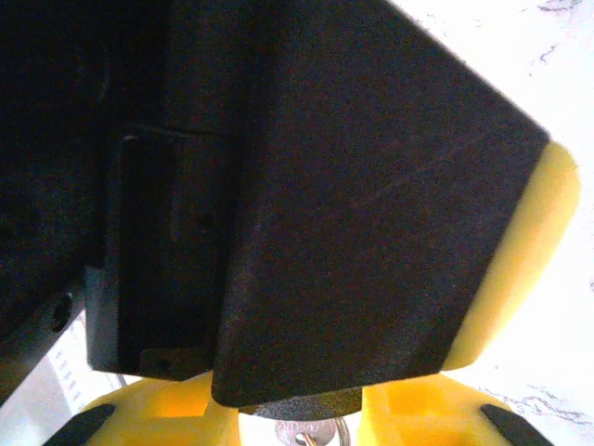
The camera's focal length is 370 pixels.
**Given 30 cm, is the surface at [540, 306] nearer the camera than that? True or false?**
true

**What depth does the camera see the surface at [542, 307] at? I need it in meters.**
0.148

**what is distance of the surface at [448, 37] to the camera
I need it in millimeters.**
163

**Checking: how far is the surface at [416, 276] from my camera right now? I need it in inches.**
1.9

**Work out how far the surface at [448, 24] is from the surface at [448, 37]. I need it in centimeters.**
0.6

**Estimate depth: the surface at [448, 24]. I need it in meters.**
0.163

